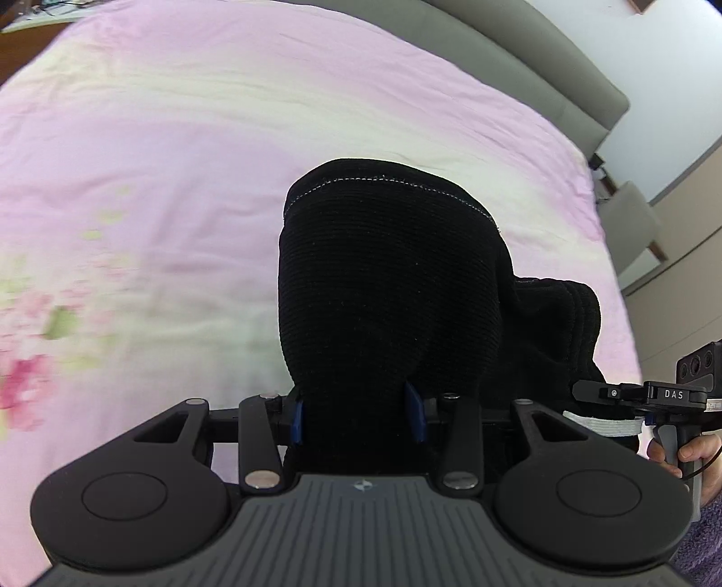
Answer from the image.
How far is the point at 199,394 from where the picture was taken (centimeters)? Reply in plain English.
Estimated at 23.9 cm.
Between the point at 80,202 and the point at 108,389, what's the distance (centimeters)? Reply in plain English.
I'd say 20.0 cm.
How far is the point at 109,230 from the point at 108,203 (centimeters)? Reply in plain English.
It comes to 3.7 cm.
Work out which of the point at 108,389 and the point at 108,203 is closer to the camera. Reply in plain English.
The point at 108,389 sits closer.
